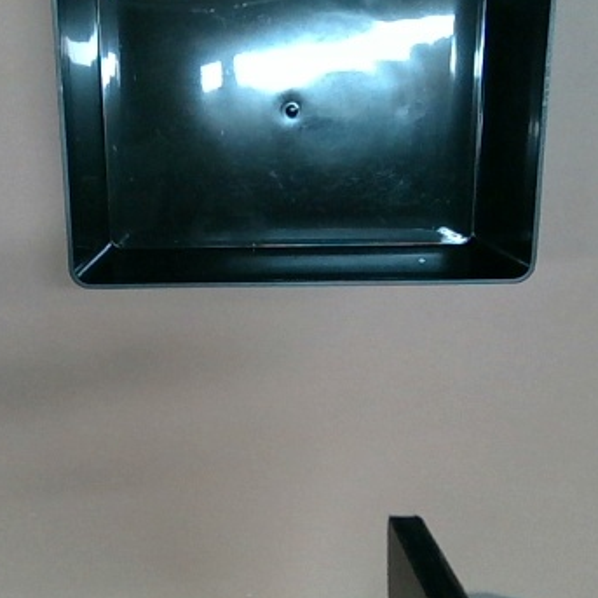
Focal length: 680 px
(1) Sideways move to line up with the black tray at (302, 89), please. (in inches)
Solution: My estimate is 2.7in to the right.
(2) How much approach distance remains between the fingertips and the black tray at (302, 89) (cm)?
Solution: Roughly 39.0cm.
